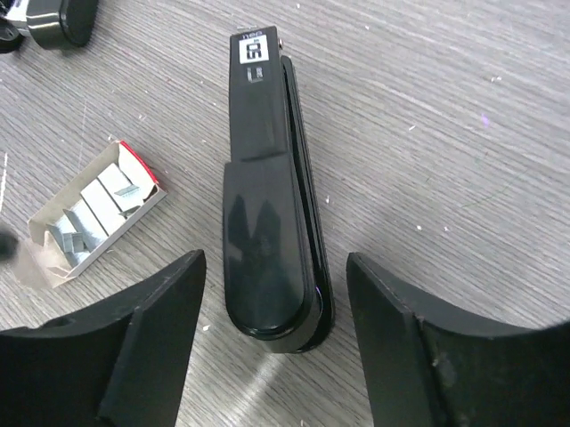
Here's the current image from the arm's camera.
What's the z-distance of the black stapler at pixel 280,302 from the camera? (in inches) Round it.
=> about 4 in
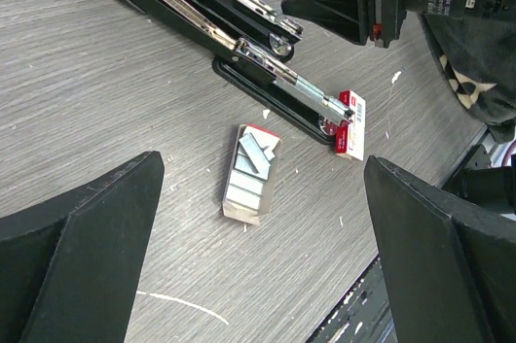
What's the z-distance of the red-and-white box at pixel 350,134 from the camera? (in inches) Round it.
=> about 15 in
